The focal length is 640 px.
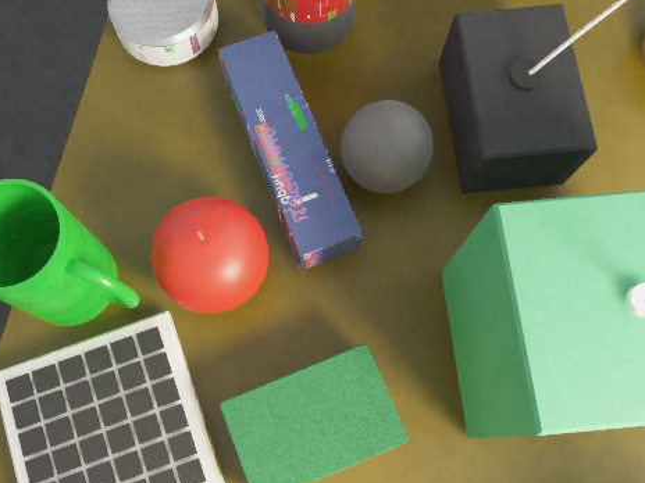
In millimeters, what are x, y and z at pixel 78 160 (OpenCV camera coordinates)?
(-194, -65, 498)

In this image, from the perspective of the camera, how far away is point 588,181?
0.502 metres

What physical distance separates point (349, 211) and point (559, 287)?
0.540ft

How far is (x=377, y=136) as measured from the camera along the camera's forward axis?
438mm

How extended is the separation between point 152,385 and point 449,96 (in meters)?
0.311

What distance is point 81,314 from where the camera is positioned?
440 millimetres

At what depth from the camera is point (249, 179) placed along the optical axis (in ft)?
1.628

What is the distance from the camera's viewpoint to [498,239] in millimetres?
341

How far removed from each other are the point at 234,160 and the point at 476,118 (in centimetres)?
18.4

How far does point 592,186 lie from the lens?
0.500m

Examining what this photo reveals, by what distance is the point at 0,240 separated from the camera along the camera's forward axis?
0.419 meters

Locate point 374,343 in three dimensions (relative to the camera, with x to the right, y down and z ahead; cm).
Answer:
(3.7, 7.4, 45.9)

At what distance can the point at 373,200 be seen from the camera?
49.3cm

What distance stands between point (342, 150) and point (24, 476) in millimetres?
314
